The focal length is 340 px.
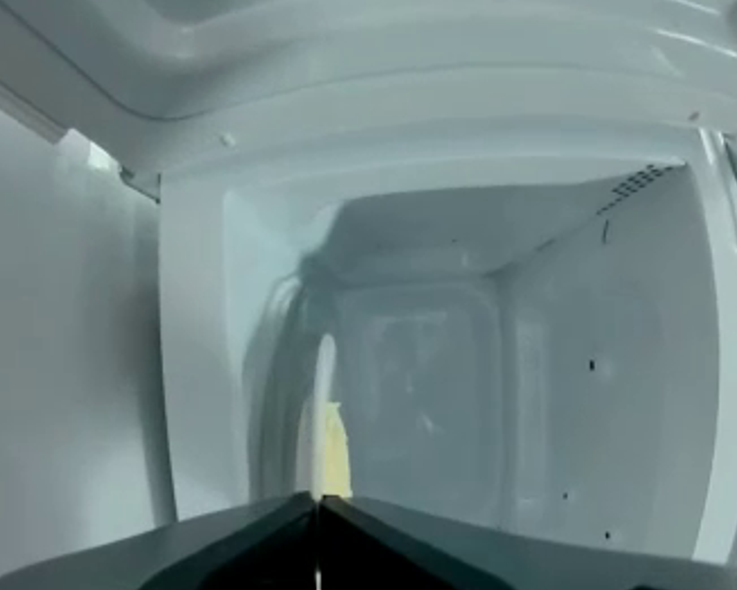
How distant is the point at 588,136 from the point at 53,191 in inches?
6.45

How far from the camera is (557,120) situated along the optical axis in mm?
94

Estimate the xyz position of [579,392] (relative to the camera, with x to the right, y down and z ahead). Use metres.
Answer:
(0.157, 0.067, 0.231)

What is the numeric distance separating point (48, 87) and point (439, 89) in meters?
0.10

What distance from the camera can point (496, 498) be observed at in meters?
0.32

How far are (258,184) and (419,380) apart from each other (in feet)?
0.90

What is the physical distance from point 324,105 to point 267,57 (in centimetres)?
2.1

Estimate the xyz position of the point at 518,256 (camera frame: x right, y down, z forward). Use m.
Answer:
(0.123, -0.032, 0.275)

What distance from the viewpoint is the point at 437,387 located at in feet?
1.10

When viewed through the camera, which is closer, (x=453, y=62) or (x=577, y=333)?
(x=453, y=62)

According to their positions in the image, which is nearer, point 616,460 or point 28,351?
point 28,351

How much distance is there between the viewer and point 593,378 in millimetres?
218

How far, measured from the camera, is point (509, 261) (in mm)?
290

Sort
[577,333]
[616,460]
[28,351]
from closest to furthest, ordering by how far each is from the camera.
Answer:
[28,351]
[616,460]
[577,333]

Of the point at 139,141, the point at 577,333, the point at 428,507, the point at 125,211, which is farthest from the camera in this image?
the point at 428,507

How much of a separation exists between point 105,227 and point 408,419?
12.19 inches

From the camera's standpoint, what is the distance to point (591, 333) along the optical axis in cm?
21.9

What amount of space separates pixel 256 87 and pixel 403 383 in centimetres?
30.3

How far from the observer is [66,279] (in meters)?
0.08

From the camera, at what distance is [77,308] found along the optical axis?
81 millimetres

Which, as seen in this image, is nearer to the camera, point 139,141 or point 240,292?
point 139,141

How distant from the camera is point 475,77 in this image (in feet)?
0.26

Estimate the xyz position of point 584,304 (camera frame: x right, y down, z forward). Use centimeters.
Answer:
(14.8, 0.4, 22.2)
